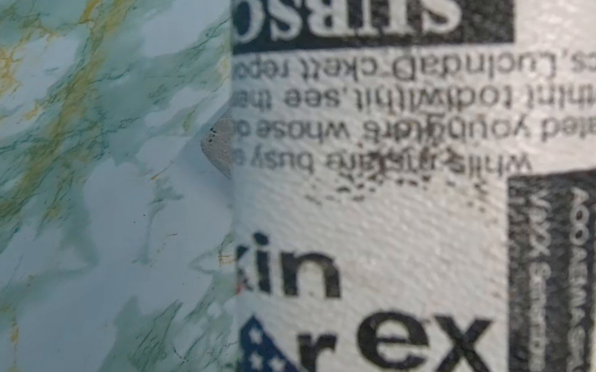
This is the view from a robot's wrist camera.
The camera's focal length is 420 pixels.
Please compare the spot at pixel (73, 96) and the spot at pixel (356, 164) and say which is nearer to the camera.
Answer: spot at pixel (356, 164)
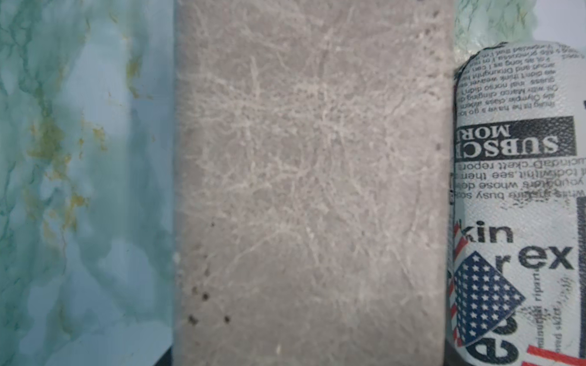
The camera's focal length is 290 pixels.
Please compare the spot at pixel (168, 9) and the spot at pixel (430, 275) and say which is nearer to the camera.
Answer: spot at pixel (430, 275)
